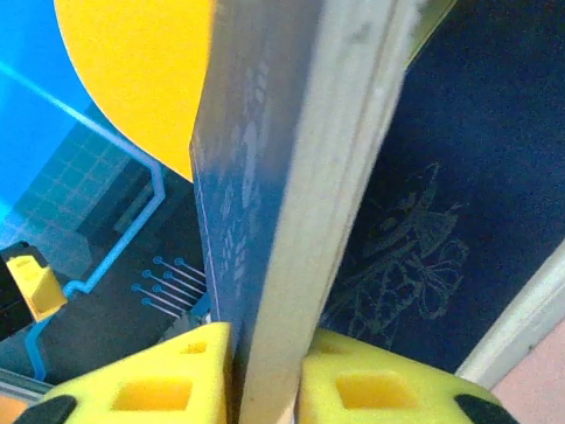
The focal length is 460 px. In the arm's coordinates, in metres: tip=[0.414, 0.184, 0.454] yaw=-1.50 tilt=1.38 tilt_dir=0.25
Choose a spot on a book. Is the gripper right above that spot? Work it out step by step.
Book: pixel (290, 185)
Spot straight below the gripper: (262, 347)
Error right in the image ≈ 0.034 m
Error up in the image ≈ 0.000 m
Image right, in the arm's axes = (cos(yaw), sin(yaw)) = (cos(-1.50), sin(-1.50)) = (0.071, -0.997)
Image up, in the arm's axes = (-sin(yaw), cos(yaw)) = (0.997, 0.071)
Move = error right · image right + error up · image up = 0.034 · (0.071, -0.997) + 0.000 · (0.997, 0.071) = (0.002, -0.034) m
New position = tip + move = (0.414, 0.184) + (0.002, -0.034) = (0.416, 0.150) m
Length of the move = √(0.002² + (-0.034)²) = 0.034 m
Lined up (within 0.02 m)? 0.034 ≥ 0.02, so no
